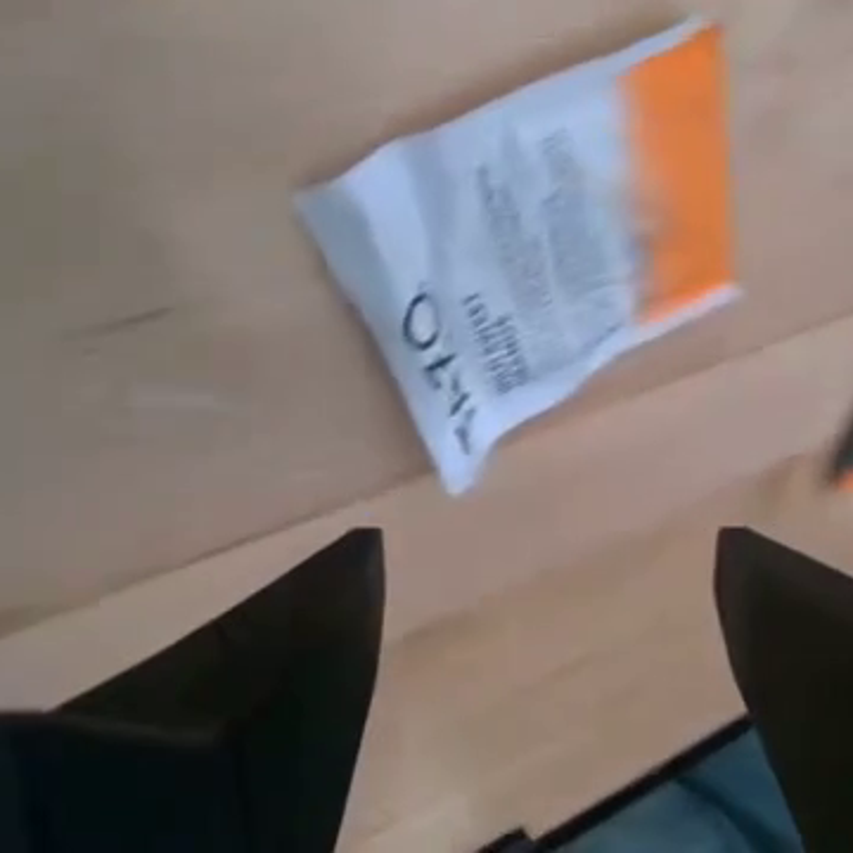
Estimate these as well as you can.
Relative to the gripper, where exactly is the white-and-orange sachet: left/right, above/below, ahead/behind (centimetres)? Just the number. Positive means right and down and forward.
(-0.1, -4.3, 4.3)

